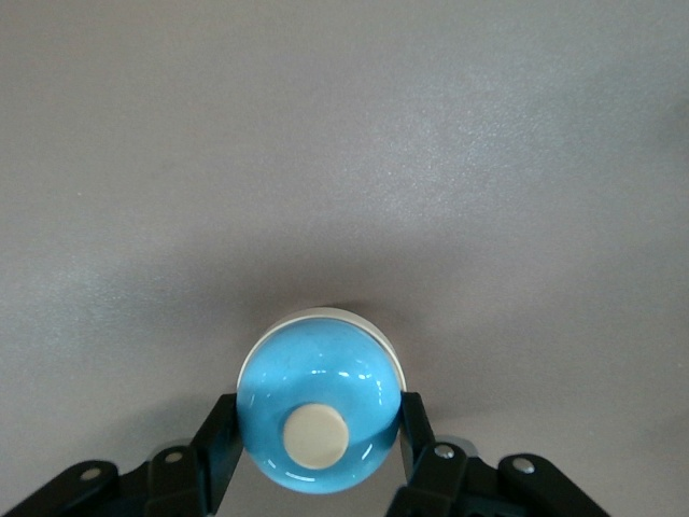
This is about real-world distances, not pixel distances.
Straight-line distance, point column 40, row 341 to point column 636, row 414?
Just about 9.4 in.

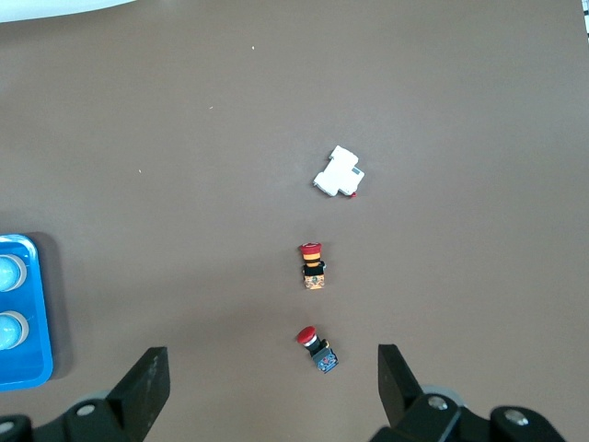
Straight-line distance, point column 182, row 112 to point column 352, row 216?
Just about 13.8 in.

